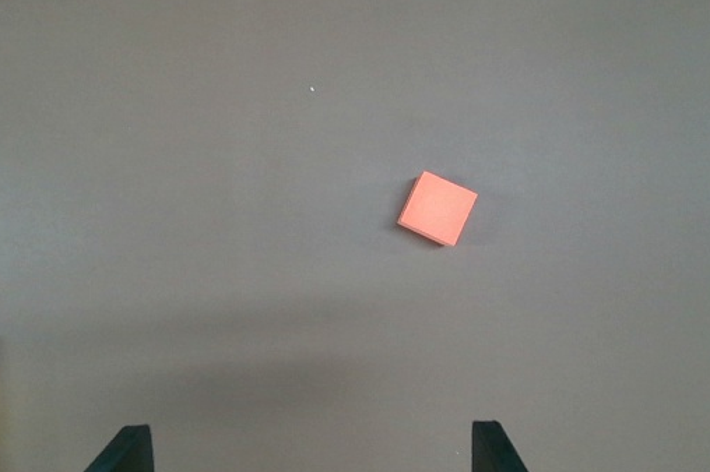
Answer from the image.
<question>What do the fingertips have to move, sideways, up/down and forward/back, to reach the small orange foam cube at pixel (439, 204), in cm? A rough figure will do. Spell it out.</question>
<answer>right by eleven centimetres; up by four centimetres; forward by forty-one centimetres</answer>
